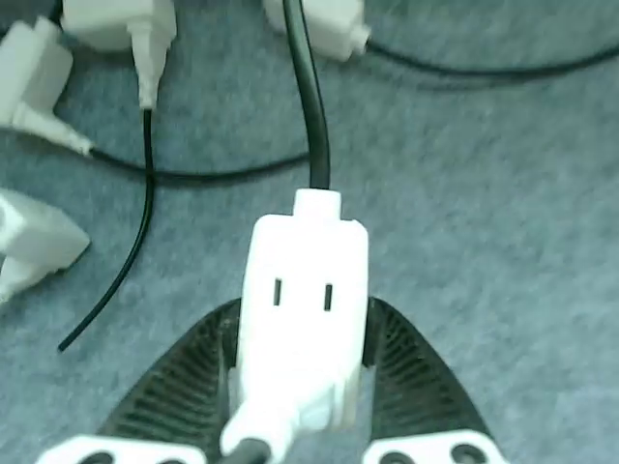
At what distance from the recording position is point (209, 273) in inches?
9.27

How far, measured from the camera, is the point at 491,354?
0.216 meters

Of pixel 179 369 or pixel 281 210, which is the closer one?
pixel 179 369

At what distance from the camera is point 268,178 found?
0.239 metres

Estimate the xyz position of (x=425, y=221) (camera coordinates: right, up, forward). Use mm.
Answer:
(54, 6, 227)

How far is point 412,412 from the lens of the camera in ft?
0.283

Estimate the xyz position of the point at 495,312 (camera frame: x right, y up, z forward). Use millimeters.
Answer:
(87, -40, 218)

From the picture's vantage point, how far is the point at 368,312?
121 millimetres

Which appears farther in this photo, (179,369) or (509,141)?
(509,141)

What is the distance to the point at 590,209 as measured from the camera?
0.219 meters

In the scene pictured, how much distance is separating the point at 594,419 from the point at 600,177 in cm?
11.8

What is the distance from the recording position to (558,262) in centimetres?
21.8

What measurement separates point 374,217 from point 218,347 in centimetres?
14.1

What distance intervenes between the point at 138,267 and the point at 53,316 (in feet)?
0.180

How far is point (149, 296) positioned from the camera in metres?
0.237

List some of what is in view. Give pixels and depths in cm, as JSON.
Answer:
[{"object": "white outlet socket", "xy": [305, 291], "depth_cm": 11.5}]

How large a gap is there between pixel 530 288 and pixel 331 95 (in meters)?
0.145
